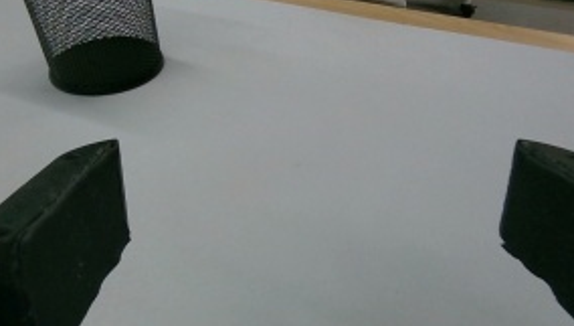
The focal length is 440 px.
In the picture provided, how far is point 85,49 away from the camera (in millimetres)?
274

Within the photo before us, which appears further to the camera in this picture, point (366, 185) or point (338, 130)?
point (338, 130)

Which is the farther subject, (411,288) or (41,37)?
(41,37)

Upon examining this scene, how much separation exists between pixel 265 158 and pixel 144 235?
0.254ft

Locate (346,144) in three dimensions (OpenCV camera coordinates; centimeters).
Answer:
(3.5, -1.1, 25.7)

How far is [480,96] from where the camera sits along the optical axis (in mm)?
299

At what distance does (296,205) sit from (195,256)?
0.055 m

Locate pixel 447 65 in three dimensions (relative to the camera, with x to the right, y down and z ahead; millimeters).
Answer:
(122, -74, 333)

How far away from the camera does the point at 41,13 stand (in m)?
0.261

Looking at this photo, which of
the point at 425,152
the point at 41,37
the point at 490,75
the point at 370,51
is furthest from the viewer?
the point at 370,51

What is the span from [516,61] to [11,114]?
14.33 inches

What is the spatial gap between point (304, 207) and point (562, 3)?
1.349 meters

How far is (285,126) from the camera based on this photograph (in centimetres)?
26.9

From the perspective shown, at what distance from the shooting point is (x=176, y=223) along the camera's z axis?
209 mm

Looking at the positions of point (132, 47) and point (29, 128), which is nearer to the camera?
point (29, 128)

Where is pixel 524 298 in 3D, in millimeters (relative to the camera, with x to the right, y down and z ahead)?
(96, 54, 183)

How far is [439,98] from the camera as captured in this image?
29.7 cm

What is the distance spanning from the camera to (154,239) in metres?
0.202

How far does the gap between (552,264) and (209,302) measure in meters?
0.129

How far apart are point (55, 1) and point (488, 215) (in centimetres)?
26.8

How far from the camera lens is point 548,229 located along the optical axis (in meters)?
0.086

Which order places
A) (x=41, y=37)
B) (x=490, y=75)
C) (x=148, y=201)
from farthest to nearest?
(x=490, y=75), (x=41, y=37), (x=148, y=201)

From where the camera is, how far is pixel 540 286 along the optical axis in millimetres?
188
